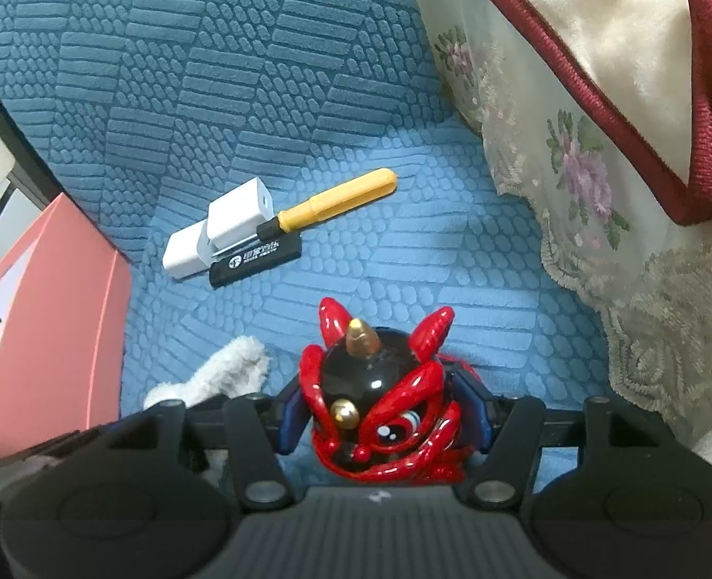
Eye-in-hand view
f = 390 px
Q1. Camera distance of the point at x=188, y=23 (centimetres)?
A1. It's 21.7 cm away.

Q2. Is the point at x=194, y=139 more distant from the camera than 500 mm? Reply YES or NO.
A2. NO

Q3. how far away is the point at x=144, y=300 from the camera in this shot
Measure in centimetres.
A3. Looks like 32.0 cm.

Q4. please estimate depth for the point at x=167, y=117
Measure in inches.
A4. The point at x=167, y=117 sits about 10.3 in away.

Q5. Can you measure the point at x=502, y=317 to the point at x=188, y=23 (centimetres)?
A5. I get 29.7 cm.

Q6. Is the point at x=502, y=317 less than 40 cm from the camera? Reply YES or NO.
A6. YES

